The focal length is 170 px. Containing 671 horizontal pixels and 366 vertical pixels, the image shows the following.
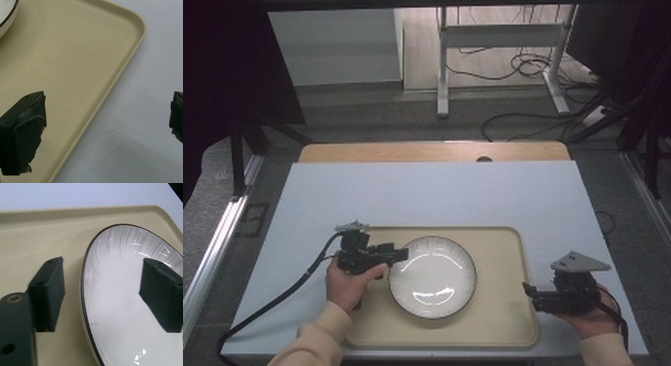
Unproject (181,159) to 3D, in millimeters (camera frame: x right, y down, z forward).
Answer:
(78, 59, 142)

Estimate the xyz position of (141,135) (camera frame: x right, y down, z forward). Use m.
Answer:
(0.045, 0.040, 0.150)

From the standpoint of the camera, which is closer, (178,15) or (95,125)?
(95,125)

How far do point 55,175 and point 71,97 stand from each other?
0.070 m

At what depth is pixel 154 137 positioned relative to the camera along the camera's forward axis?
0.490ft

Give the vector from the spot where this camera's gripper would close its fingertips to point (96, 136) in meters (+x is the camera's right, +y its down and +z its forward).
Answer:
(-0.006, 0.034, 0.036)

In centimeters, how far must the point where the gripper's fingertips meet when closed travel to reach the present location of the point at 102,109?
4.9

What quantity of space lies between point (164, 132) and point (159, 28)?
0.135 metres

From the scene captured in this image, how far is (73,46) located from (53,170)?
5.12 inches

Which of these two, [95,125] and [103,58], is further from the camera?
[103,58]

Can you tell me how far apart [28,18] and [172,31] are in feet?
0.605

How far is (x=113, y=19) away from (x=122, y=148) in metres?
0.157

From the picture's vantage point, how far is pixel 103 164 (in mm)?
138

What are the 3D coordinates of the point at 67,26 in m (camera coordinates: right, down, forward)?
(-0.030, -0.081, 0.205)

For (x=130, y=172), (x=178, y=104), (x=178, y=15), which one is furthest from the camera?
(x=178, y=15)

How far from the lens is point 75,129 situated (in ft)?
0.487

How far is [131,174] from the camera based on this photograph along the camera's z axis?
13.5 centimetres

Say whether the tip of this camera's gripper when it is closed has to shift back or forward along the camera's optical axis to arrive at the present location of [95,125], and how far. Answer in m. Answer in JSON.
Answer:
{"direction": "forward", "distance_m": 0.040}

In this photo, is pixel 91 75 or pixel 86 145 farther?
pixel 91 75

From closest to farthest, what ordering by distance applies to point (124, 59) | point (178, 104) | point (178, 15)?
point (178, 104)
point (124, 59)
point (178, 15)

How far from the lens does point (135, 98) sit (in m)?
0.166

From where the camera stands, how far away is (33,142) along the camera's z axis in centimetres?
8.2

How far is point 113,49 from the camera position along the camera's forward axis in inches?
7.49

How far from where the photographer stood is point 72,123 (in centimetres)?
15.2

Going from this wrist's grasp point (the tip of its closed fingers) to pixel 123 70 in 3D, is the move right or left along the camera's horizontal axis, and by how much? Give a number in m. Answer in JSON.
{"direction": "right", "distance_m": 0.025}

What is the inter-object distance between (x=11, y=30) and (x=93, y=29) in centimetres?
9.9

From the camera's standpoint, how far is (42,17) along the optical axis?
21.1cm
